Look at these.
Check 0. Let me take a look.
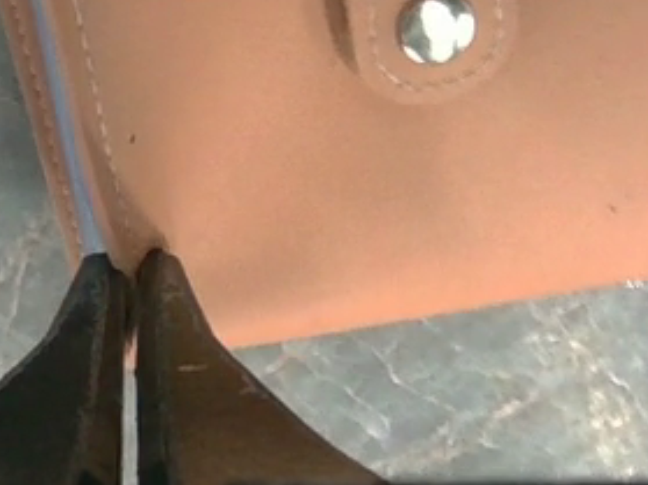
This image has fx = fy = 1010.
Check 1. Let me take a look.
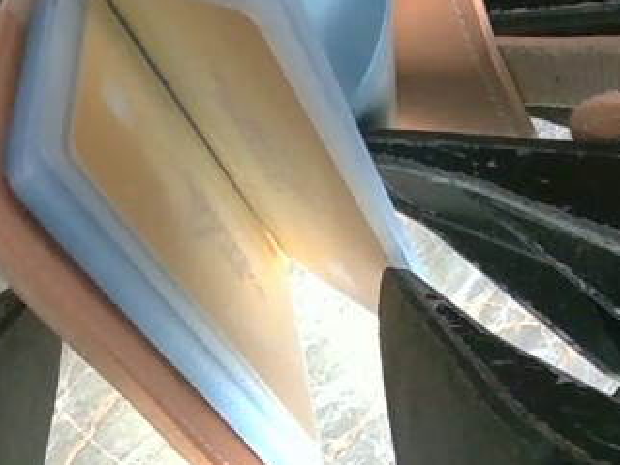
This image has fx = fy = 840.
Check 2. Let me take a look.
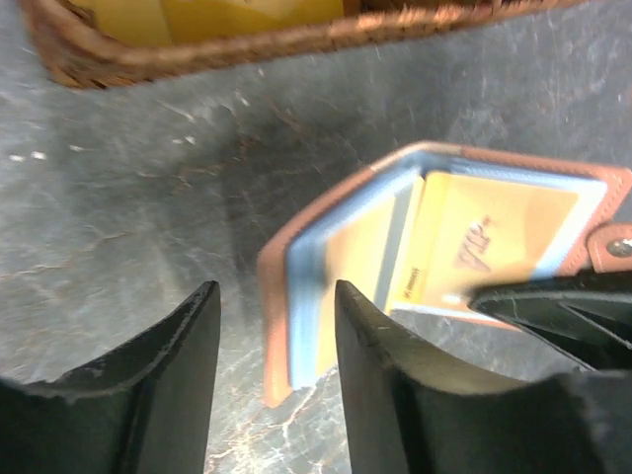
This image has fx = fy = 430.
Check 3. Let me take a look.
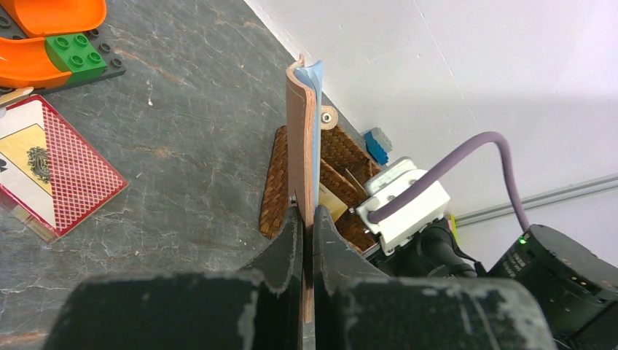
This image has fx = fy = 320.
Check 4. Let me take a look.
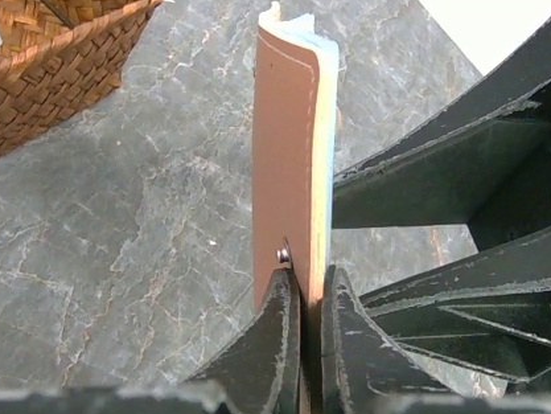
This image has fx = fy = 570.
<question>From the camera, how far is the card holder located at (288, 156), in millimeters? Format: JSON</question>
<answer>{"answer_mm": 122}</answer>
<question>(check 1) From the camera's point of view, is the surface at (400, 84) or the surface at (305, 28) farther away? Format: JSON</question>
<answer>{"answer": "surface at (400, 84)"}</answer>
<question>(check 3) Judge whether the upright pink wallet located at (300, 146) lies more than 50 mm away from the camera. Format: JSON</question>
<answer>{"answer": true}</answer>
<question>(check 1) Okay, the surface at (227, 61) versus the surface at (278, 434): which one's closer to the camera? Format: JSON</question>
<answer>{"answer": "surface at (227, 61)"}</answer>
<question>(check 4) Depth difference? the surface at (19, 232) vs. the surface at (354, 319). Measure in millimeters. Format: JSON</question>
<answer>{"answer_mm": 165}</answer>
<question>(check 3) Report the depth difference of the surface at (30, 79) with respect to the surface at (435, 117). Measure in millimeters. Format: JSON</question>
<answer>{"answer_mm": -510}</answer>
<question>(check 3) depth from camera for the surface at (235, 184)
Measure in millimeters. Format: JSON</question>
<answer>{"answer_mm": 383}</answer>
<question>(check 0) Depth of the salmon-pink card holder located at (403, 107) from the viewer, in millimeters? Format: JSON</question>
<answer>{"answer_mm": 140}</answer>
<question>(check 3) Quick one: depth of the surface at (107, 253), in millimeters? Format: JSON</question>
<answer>{"answer_mm": 250}</answer>
